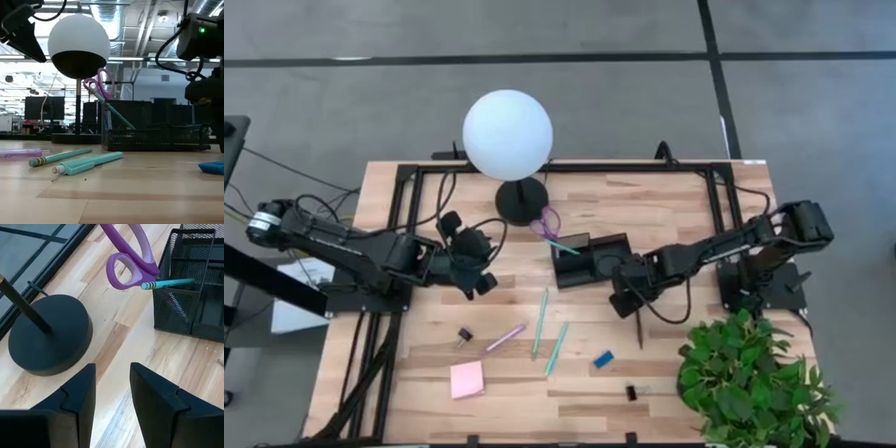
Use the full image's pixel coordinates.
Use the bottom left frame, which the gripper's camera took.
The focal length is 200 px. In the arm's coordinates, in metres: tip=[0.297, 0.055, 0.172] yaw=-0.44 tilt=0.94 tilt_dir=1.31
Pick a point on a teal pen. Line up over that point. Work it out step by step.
Teal pen: at (169, 283)
Spot straight below the gripper: (138, 426)
Error right in the image: about 0.058 m
Error up in the image: about 0.135 m
Image right, in the arm's axes = (cos(yaw), sin(yaw)) = (cos(-0.44), sin(-0.44)) = (0.905, -0.426)
Image up, in the arm's axes = (-sin(yaw), cos(yaw)) = (0.426, 0.905)
Move = error right * image right + error up * image up = 0.058 * (0.905, -0.426) + 0.135 * (0.426, 0.905) = (0.110, 0.097) m
Target = tip + move = (0.297, 0.055) + (0.110, 0.097) = (0.407, 0.152) m
Length of the move = sqrt(0.110^2 + 0.097^2) = 0.147 m
Lined up before the move (within 0.02 m)? 0.147 >= 0.02, so no
